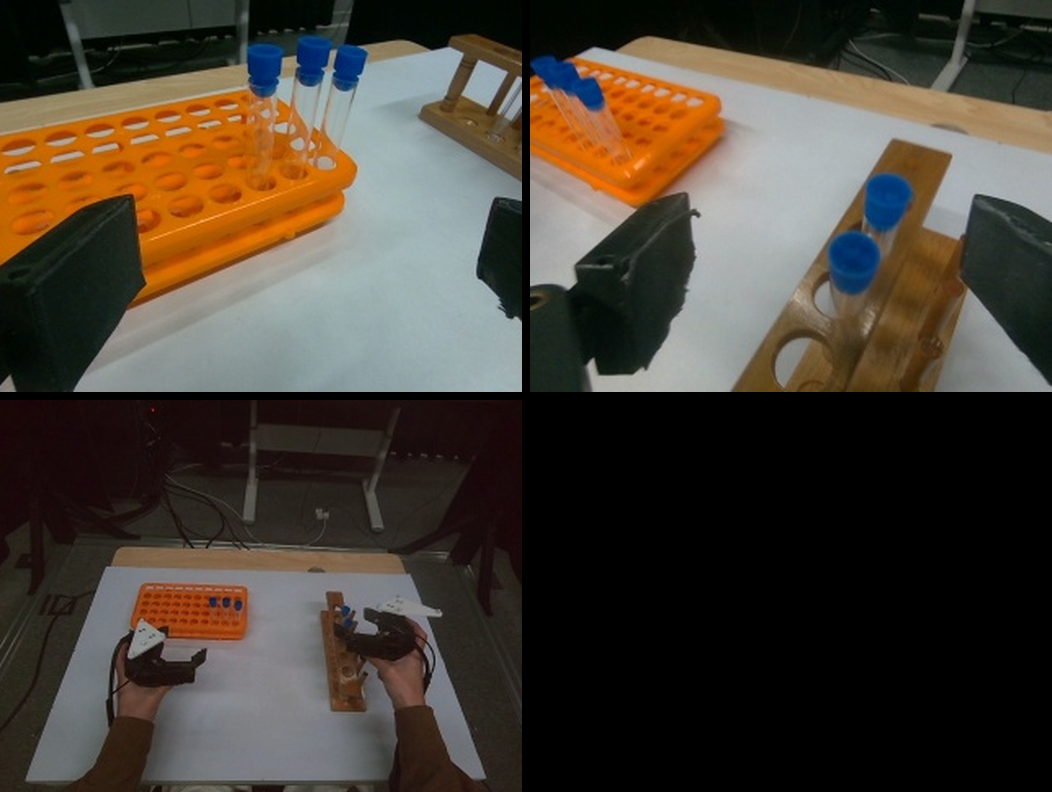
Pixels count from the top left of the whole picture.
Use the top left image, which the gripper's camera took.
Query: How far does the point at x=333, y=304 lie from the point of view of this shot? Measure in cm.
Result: 20.2cm
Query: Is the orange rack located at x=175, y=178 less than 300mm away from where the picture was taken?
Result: yep
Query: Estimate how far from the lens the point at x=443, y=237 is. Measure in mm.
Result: 246mm
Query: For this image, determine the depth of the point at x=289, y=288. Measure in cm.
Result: 20.8cm
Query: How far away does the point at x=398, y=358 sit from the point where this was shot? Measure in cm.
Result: 18.0cm
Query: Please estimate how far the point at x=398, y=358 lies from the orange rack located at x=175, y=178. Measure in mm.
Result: 155mm
